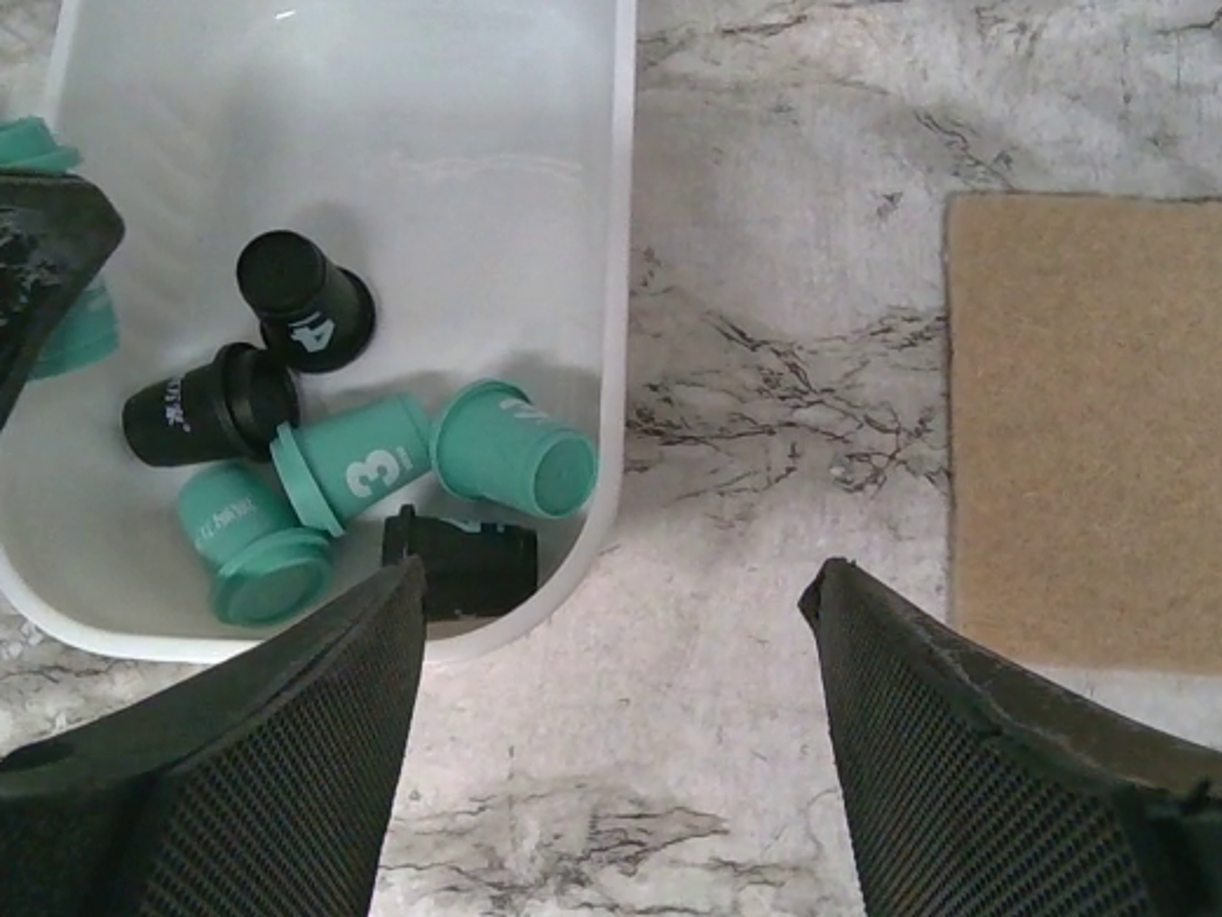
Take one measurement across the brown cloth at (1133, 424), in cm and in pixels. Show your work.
True size: about 14.6 cm
Edge pixels: (1130, 202), (1137, 667)
Apparent size = sqrt((1137 - 1130)^2 + (667 - 202)^2) = 465 px
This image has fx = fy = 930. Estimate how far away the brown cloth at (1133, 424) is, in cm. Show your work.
Depth = focal length * true size / apparent size = 930 * 14.6 / 465 = 29.2 cm
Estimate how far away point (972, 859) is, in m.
0.083
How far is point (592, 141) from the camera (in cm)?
31.3
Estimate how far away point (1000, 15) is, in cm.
32.0
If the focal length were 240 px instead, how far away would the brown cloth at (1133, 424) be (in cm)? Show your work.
Depth = focal length * true size / apparent size = 240 * 14.6 / 465 = 7.5 cm
